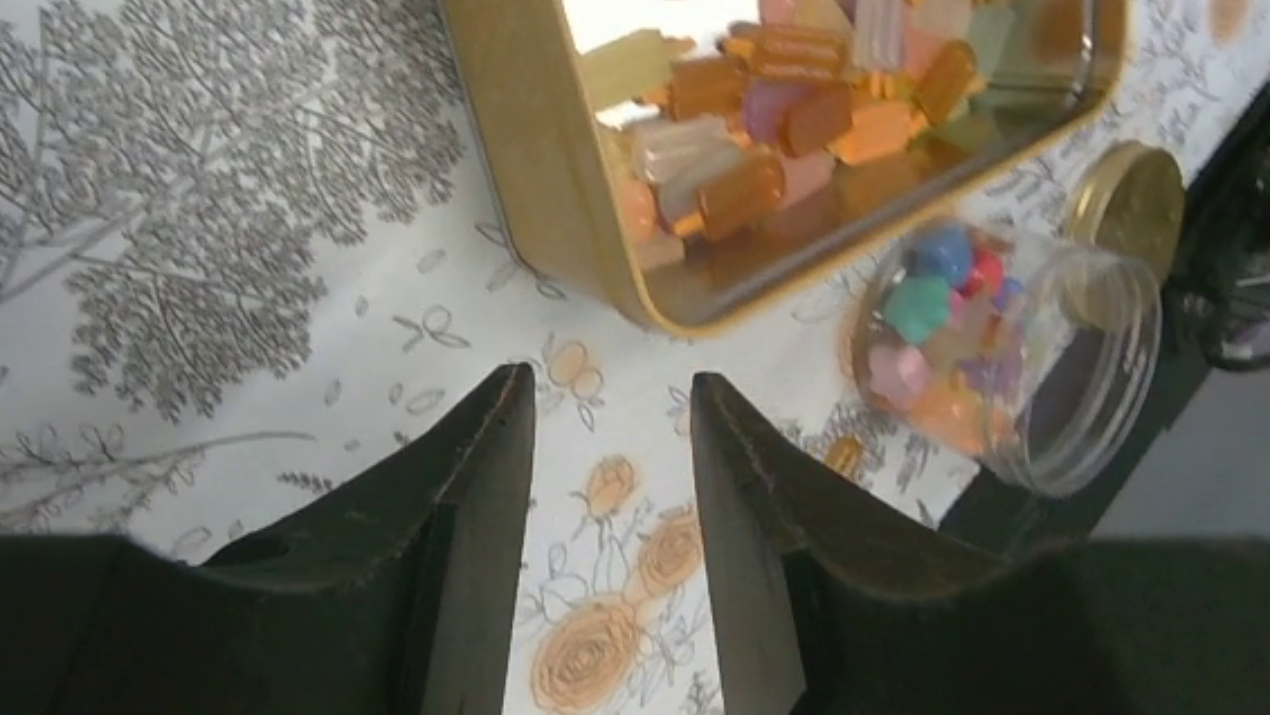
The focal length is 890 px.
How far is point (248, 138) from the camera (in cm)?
18.0
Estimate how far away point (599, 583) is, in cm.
26.6
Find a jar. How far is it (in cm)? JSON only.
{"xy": [1008, 342], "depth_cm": 28.0}
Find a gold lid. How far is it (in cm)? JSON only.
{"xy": [1127, 201], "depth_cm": 37.3}
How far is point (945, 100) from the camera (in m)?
0.273
